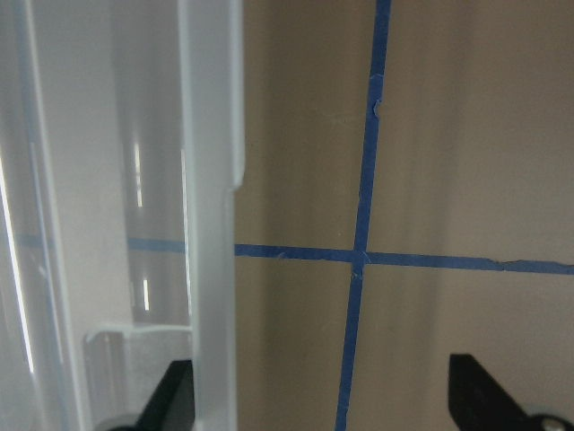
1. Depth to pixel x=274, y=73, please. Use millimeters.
It's roughly 296 mm from the lens.
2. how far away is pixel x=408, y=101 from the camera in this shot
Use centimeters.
The camera is 29.9 cm from pixel x=408, y=101.
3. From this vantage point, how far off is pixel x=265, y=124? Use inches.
12.0 in or so.
